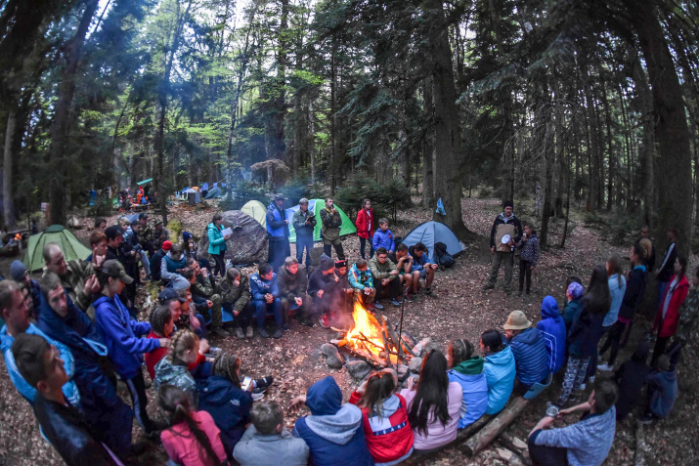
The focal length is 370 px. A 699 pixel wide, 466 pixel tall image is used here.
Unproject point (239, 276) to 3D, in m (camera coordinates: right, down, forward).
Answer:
(-1.75, 0.70, 5.92)

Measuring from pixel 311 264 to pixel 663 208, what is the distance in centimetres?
680

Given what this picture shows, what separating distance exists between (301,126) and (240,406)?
18725 millimetres

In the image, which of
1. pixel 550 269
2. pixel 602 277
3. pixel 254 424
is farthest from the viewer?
pixel 550 269

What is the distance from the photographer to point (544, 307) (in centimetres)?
466

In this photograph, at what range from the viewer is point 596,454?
3385mm

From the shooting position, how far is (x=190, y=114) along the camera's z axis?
42.1 feet

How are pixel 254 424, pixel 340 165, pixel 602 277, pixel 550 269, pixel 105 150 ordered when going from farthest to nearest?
pixel 340 165 > pixel 105 150 > pixel 550 269 > pixel 602 277 > pixel 254 424

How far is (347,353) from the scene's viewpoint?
5738 millimetres

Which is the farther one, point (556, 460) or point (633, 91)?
point (633, 91)

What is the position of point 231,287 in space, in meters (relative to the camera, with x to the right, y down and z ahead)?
(-1.88, 0.87, 5.96)

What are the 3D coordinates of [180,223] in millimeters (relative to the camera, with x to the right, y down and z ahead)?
(-6522, -377, 14438)

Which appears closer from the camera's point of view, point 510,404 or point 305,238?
point 510,404

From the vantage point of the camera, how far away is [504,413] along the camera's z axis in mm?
4273

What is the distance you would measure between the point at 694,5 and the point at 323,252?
811cm

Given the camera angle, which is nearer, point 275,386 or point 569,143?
point 275,386

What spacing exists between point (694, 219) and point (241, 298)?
955 inches

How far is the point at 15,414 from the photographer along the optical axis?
13.1 ft

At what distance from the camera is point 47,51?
8531 millimetres

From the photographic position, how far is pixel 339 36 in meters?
11.4

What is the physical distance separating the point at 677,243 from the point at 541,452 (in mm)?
5052

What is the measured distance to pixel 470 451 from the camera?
379cm

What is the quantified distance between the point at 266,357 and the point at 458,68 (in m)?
14.6
